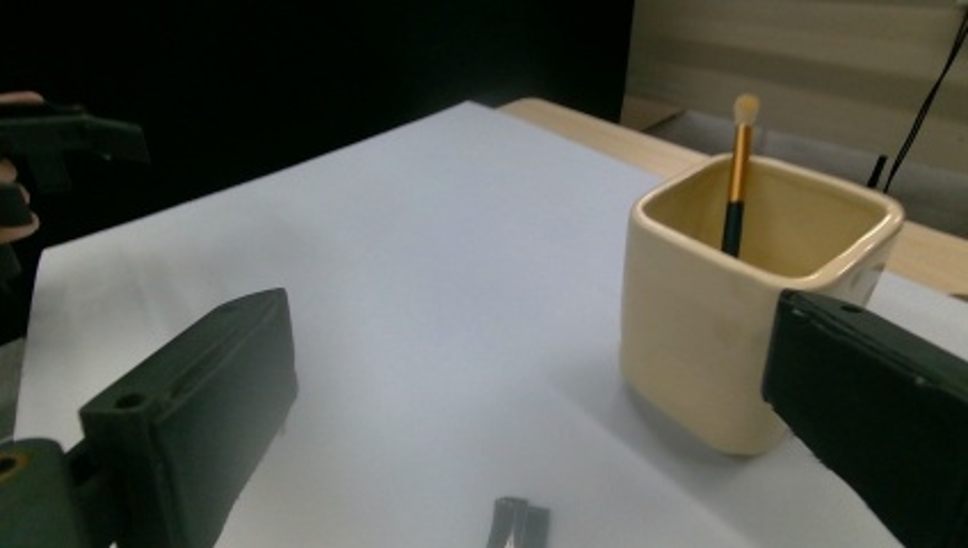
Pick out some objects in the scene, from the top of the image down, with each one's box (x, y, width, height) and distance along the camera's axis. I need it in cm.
- makeup brush: [721, 94, 39, 162], 22.5 cm
- beige ceramic cup: [621, 155, 283, 299], 19.9 cm

